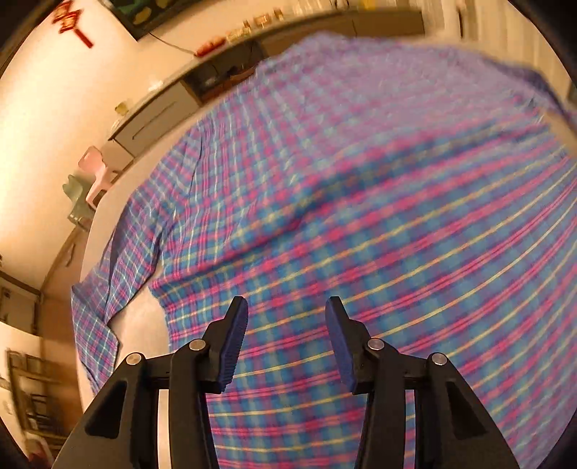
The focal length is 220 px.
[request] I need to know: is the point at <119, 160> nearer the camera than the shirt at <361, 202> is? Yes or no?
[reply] No
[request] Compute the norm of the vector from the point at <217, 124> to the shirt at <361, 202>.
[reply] 23.1 centimetres
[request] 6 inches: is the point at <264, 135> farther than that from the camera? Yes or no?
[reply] Yes
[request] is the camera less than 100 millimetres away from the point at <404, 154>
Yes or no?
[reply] No
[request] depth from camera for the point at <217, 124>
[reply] 26.2 centimetres
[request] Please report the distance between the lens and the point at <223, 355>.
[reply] 7.2 centimetres
